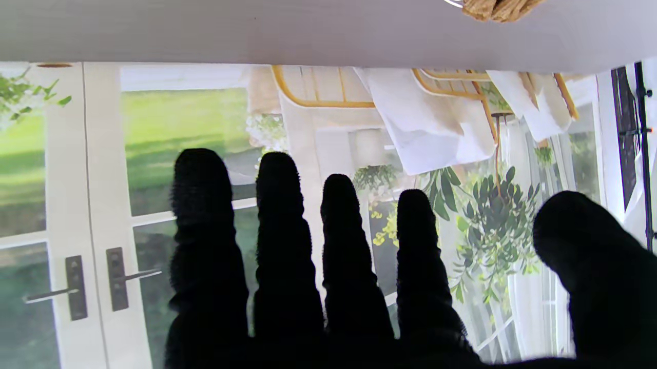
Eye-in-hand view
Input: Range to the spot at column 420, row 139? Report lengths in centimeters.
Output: 56.8 centimeters
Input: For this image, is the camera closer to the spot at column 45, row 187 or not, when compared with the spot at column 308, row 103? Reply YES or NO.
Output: YES
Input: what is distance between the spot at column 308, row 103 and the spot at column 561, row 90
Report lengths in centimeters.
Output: 82.2 centimeters
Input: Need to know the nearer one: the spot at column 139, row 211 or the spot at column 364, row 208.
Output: the spot at column 139, row 211
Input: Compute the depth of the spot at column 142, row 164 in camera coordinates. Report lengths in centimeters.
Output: 36.5 centimeters
